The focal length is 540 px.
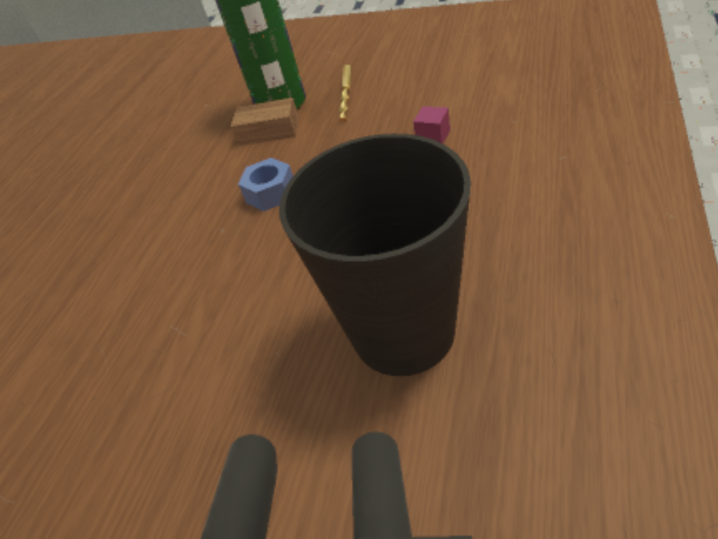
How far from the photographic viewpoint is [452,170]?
26.1 cm

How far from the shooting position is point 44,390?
356 millimetres

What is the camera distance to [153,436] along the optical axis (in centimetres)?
31.6

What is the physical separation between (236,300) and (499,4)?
18.38 inches

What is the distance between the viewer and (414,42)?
1.930 feet

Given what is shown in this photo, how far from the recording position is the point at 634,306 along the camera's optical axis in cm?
31.4

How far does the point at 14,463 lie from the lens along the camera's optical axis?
32.2cm

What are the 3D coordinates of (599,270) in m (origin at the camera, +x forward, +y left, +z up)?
(0.336, -0.149, -0.001)

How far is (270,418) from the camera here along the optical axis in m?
0.310

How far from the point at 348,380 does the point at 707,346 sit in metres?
0.195

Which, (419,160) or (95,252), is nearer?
(419,160)

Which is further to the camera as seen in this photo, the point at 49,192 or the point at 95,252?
the point at 49,192

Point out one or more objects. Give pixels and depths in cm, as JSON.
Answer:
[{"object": "cup", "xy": [379, 217], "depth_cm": 31.2}, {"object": "nut", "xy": [266, 192], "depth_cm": 42.8}, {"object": "block", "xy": [432, 123], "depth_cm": 43.9}, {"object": "can", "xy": [256, 29], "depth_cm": 46.7}]

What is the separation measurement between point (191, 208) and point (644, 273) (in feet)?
1.136

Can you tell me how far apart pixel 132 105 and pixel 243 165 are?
0.725 feet

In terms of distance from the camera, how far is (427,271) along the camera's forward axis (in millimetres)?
238

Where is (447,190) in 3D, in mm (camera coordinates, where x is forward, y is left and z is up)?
(274, -45, 40)
